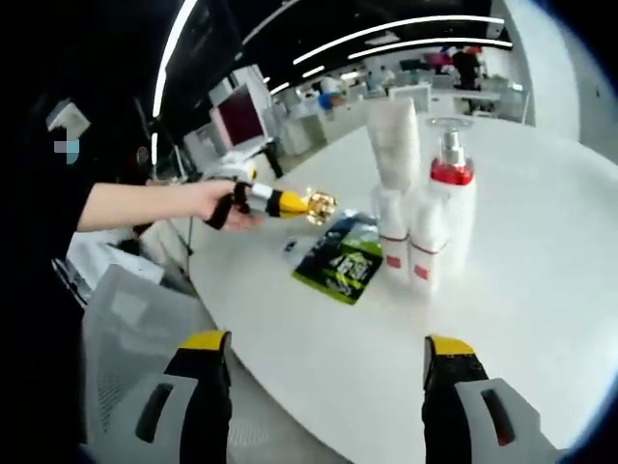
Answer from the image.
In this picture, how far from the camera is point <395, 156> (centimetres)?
The depth is 15.5 centimetres.
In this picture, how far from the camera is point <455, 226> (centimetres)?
The depth is 15.1 centimetres.
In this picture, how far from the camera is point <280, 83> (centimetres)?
The depth is 352.0 centimetres.
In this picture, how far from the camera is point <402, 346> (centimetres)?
The depth is 16.7 centimetres.
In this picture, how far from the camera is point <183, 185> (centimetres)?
The depth is 28.6 centimetres.
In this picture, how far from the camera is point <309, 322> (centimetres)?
The depth is 22.6 centimetres.
